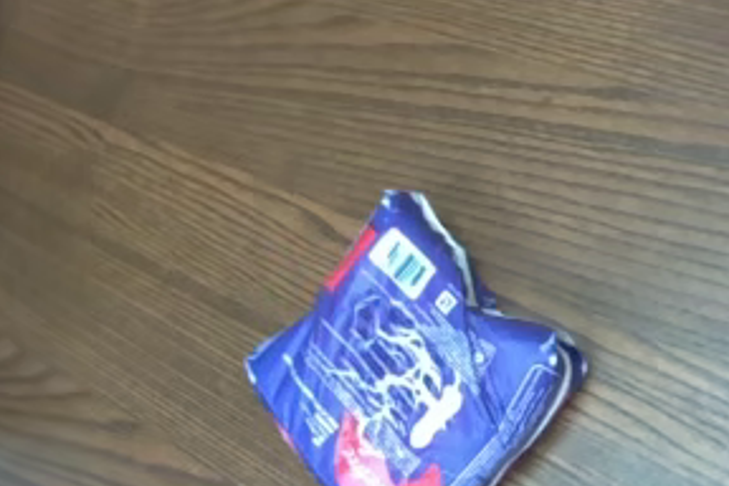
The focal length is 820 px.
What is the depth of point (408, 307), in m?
0.379
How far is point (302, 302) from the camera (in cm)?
47.2
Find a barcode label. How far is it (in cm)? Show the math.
Pixel: (401, 259)
Opposite edges: (380, 239), (425, 284)
Span in pixels = sqrt((425 - 380)^2 + (284 - 239)^2) = 64 px
True span: about 3.1 cm
Distance from the camera = focal length * true span / span in pixels = 820 * 3.1 / 64 = 39.7 cm
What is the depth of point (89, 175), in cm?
56.2
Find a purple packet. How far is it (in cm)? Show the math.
Pixel: (411, 383)
Opposite edges: (319, 293), (502, 472)
Span in pixels = sqrt((502 - 319)^2 + (472 - 293)^2) = 256 px
True span: about 12.0 cm
Distance from the camera = focal length * true span / span in pixels = 820 * 12.0 / 256 = 38.4 cm
